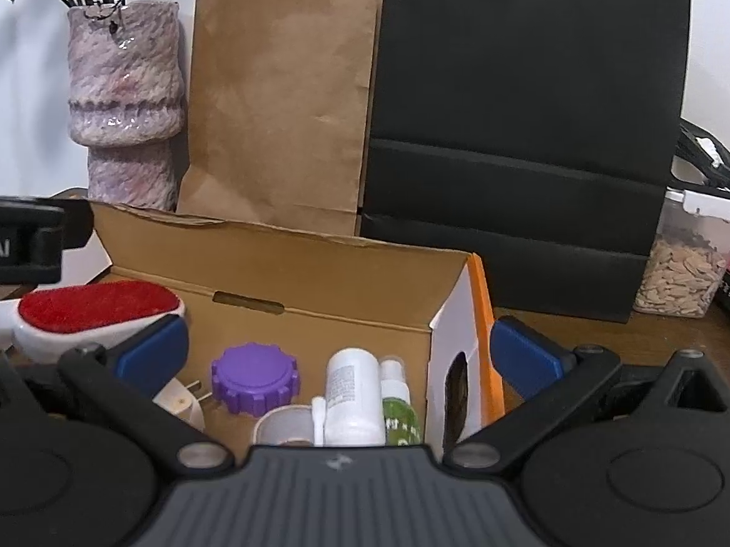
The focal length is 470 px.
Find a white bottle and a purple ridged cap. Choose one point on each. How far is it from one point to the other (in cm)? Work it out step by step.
White bottle: pixel (355, 419), depth ≈ 18.7 cm
Purple ridged cap: pixel (254, 380), depth ≈ 25.2 cm
Difference across the image ≈ 5.7 cm
Depth difference = 25.2 − 18.7 = 6.5 cm
Total distance = √(difference across the image² + depth difference²) = √(5.7² + 6.5²) = 8.6 cm
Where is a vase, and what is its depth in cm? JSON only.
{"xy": [126, 78], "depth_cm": 40.9}
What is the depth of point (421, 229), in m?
0.379
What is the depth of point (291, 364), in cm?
26.9
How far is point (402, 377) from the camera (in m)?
0.256
